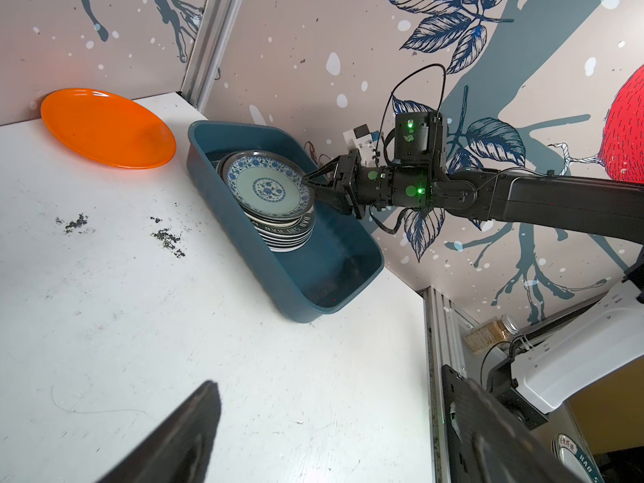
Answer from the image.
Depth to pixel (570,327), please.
Approximately 35.0cm.
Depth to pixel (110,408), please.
Approximately 25.3cm.
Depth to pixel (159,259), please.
Approximately 35.3cm.
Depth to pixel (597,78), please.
Approximately 39.8cm.
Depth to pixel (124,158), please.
Approximately 40.4cm.
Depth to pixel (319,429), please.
Approximately 34.3cm.
